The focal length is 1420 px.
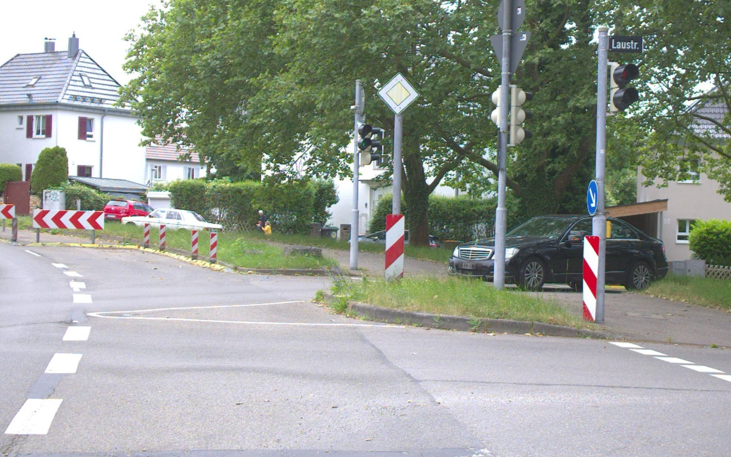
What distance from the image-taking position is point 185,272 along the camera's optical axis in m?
27.9

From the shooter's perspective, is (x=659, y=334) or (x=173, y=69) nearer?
(x=659, y=334)

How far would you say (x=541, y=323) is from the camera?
16.1 metres

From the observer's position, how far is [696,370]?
44.1 feet

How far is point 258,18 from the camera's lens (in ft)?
134

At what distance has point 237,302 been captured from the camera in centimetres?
2010

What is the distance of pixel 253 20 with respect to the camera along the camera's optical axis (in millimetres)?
40881

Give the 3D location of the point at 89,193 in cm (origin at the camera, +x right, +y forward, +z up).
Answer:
(-1426, 7336, 180)

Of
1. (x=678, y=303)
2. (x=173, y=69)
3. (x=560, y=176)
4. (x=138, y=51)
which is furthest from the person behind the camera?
(x=138, y=51)

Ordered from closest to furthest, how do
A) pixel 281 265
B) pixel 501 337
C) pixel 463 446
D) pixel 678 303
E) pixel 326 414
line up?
pixel 463 446
pixel 326 414
pixel 501 337
pixel 678 303
pixel 281 265

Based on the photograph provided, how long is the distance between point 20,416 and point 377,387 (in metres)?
2.92

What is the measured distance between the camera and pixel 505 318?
1617 cm

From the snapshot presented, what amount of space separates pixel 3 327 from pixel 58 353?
267cm

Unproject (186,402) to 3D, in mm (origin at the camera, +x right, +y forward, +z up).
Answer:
(-1316, 10472, -1268)

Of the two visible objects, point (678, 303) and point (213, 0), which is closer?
point (678, 303)

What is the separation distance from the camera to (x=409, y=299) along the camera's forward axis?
17073 millimetres

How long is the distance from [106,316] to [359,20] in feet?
63.2

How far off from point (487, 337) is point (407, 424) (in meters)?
6.30

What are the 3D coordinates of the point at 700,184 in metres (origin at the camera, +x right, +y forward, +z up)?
(15.73, 66.76, 2.07)

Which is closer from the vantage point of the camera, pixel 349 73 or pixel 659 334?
pixel 659 334

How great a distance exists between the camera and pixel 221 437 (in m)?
8.94

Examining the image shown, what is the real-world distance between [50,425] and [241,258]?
66.5ft

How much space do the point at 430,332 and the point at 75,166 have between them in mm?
60707
